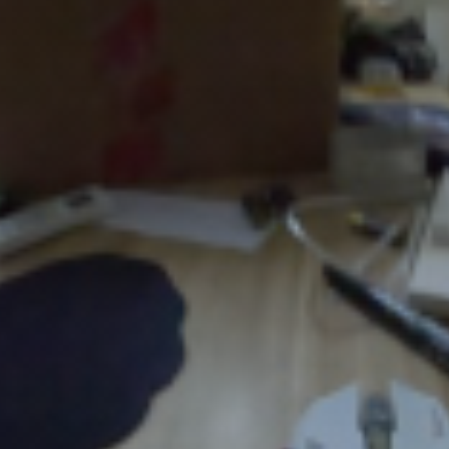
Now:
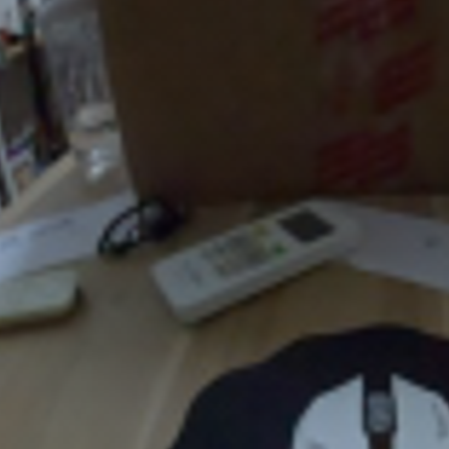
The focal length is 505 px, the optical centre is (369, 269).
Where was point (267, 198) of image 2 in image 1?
[67, 187]
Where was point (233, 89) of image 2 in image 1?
[47, 111]
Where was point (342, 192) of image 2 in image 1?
[123, 183]
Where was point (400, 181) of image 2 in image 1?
[161, 171]
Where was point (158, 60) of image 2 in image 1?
[4, 93]
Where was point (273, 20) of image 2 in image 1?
[69, 61]
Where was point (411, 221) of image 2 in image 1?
[159, 197]
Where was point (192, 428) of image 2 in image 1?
out of view
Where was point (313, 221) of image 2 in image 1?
[86, 197]
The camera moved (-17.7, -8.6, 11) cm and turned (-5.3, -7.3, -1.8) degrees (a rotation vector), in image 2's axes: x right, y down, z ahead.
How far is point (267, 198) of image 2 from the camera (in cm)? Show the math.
In image 1: (67, 187)
Lens distortion: too large to triangulate
Estimated depth ≈ 40.3 cm
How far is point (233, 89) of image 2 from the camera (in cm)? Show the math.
In image 1: (47, 111)
Lens distortion: too large to triangulate
Estimated depth ≈ 34.3 cm
